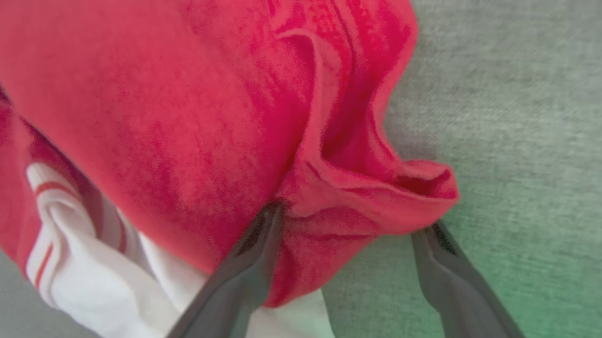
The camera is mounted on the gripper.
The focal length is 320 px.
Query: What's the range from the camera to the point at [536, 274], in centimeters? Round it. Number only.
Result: 8
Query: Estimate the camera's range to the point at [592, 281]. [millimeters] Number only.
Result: 74
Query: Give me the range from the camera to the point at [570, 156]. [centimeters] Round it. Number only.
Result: 7
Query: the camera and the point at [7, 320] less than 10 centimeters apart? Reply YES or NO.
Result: NO
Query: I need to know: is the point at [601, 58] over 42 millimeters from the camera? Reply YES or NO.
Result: YES
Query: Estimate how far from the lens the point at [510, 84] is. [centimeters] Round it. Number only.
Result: 8
